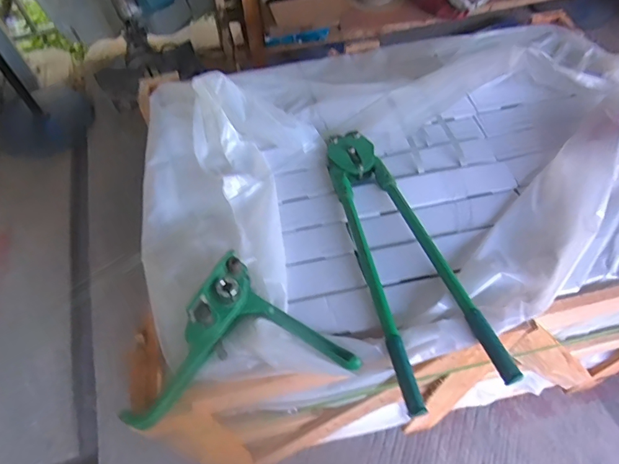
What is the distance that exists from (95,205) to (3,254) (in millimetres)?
372

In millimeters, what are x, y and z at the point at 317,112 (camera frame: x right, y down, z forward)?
(18, -262, 944)

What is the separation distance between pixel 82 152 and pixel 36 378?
0.97 m

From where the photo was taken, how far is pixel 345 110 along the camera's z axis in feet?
3.06

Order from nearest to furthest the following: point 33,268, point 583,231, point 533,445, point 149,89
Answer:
point 583,231 < point 149,89 < point 533,445 < point 33,268

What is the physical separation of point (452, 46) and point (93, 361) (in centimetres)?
145.3

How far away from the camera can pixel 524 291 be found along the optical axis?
653mm

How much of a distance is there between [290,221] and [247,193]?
0.09 meters

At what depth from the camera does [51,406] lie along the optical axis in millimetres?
1387

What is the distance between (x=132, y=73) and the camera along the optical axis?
6.531ft

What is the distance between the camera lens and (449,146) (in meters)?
0.84

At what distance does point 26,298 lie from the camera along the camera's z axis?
1555 mm

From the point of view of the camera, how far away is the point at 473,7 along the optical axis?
77.52 inches

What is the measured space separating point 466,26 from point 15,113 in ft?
7.07

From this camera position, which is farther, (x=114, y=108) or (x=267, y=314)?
(x=114, y=108)

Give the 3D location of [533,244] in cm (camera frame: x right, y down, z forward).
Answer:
(36.6, 2.1, 70.1)

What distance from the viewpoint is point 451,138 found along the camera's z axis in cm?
84.4

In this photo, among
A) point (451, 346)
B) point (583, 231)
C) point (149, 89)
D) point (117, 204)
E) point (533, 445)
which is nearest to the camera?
point (451, 346)

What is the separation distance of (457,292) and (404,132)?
358mm

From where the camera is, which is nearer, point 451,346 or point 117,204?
point 451,346

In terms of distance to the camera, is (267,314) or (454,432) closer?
(267,314)

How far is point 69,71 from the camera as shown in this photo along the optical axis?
2250 millimetres

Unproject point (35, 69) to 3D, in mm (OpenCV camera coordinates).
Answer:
(-1397, -826, 2188)
